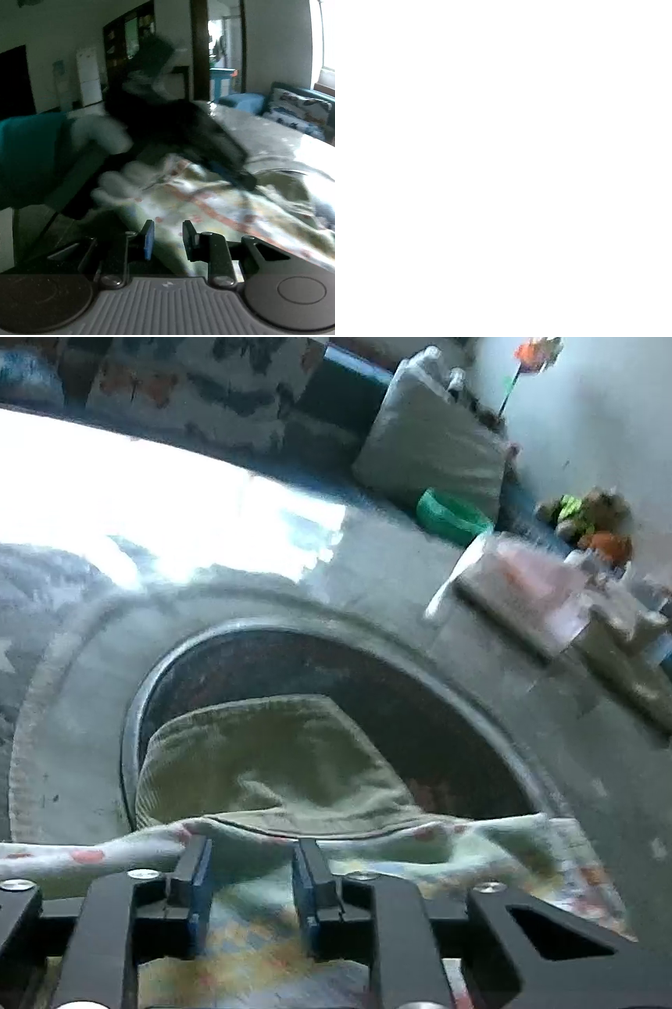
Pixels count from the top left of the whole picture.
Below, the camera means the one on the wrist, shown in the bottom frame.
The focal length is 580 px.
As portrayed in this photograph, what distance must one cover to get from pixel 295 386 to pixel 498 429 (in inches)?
47.47

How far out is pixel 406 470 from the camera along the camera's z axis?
1.900 metres

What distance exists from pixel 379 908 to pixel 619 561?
207.4cm

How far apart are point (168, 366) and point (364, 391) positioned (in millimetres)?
702

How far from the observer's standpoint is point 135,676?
0.234 metres

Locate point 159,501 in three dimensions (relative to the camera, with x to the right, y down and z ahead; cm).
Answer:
(-11.7, -11.8, 36.8)

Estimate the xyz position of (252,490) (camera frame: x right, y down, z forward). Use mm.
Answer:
(-66, -152, 464)

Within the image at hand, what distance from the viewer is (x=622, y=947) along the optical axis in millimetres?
70

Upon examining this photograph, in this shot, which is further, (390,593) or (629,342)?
(629,342)

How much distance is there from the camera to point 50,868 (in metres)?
0.137

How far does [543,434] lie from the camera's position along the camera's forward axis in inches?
89.19

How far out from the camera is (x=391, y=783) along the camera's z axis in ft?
0.827

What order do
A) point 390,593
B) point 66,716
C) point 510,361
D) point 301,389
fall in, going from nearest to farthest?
1. point 66,716
2. point 390,593
3. point 301,389
4. point 510,361

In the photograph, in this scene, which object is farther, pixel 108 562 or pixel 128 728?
pixel 108 562

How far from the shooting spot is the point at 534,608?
1.652 feet

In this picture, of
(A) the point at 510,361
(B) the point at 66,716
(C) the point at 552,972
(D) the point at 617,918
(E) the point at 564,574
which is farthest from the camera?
(A) the point at 510,361

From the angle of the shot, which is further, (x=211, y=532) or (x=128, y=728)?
(x=211, y=532)

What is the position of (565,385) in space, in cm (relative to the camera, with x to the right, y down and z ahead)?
(103.3, -124.9, 217.2)

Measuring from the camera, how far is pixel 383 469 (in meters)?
1.892

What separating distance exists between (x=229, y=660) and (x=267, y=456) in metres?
1.559

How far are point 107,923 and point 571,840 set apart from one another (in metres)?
0.284

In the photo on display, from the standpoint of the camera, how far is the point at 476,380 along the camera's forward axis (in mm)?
2615

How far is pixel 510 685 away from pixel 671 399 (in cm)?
204.3
